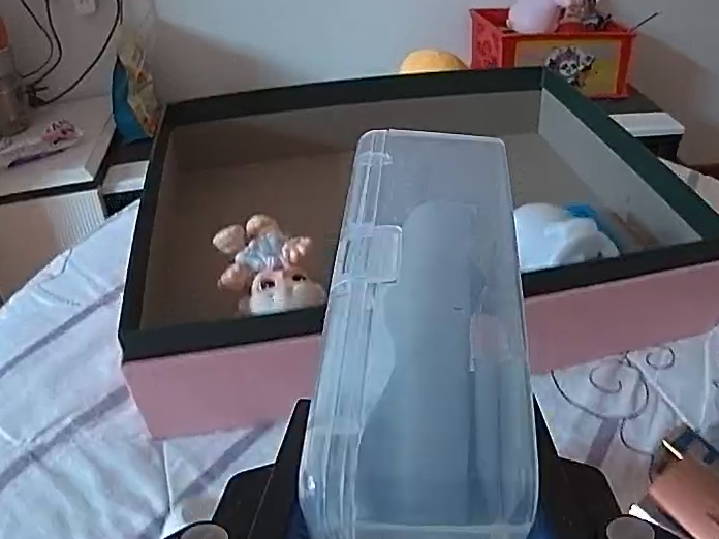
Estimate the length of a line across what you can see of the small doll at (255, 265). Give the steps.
Actual size ≈ 3.8 cm
Endpoints: (223, 271), (305, 256)
Size in pixels = √((305 − 223)² + (271 − 256)²) = 83 px
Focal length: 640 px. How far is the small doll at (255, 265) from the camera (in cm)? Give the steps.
Depth = focal length × actual size / size in pixels = 640 × 3.8 / 83 = 29.3 cm
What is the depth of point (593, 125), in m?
0.40
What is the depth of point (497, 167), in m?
0.13
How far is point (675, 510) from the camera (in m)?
0.18
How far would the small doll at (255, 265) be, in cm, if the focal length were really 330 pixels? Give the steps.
Depth = focal length × actual size / size in pixels = 330 × 3.8 / 83 = 15.1 cm
